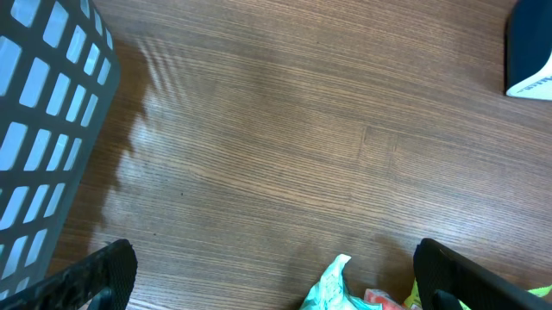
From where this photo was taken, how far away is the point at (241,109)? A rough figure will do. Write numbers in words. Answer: Twenty-nine centimetres.
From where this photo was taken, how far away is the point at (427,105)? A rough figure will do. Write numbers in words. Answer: Thirty-one centimetres.
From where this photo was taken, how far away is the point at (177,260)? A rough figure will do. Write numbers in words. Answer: Twenty-seven centimetres.
